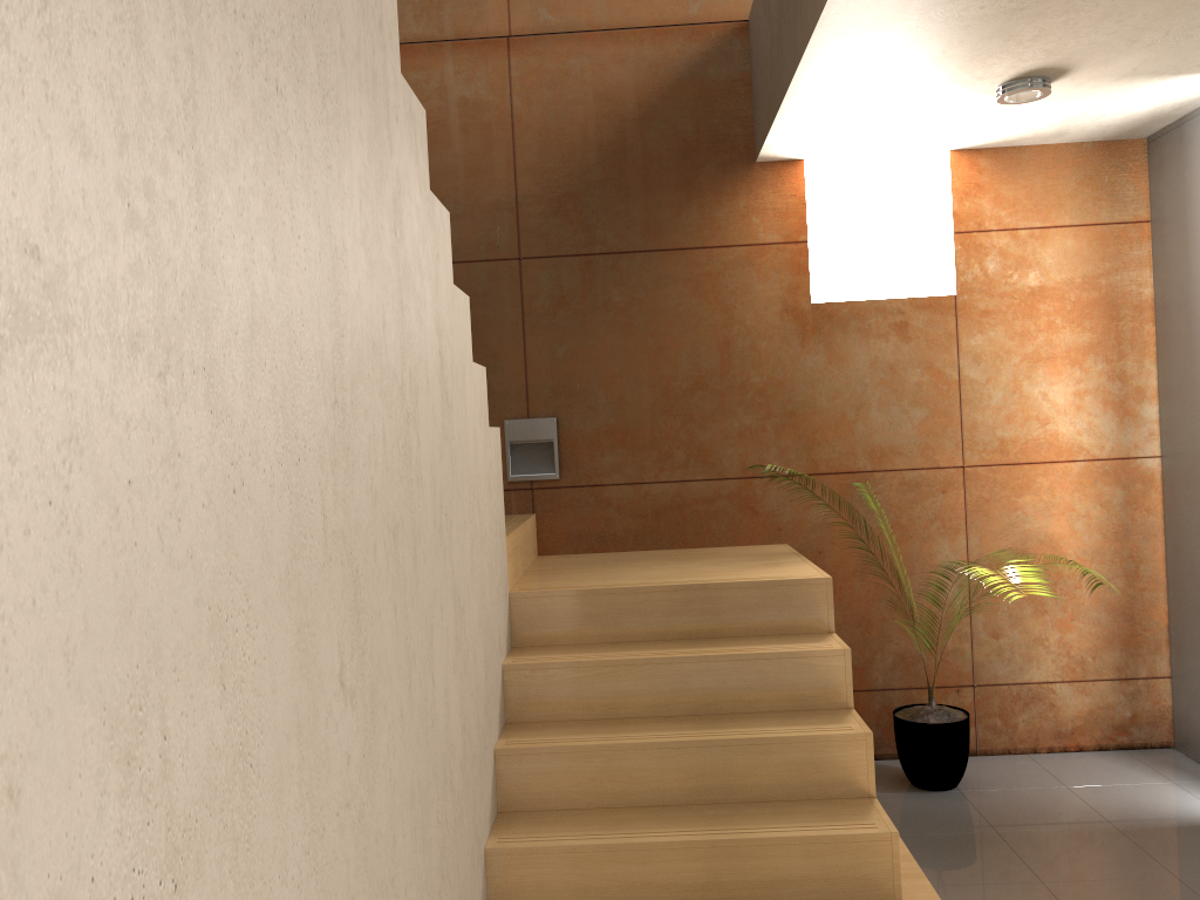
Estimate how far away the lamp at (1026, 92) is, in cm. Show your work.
Endpoints: (995, 94), (1051, 86)
Physical size ~ 18.8 cm
Size in pixels = sqrt((1051 - 995)**2 + (94 - 86)**2) = 57 px
Focal length ~ 1040 px
Depth = focal length * physical size / size in pixels = 1040 * 18.8 / 57 = 343.0 cm
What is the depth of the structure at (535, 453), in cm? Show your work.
Endpoints: (533, 418), (532, 480)
Physical size ~ 26.5 cm
Size in pixels = sqrt((533 - 532)**2 + (480 - 418)**2) = 62 px
Depth = focal length * physical size / size in pixels = 1040 * 26.5 / 62 = 444.5 cm
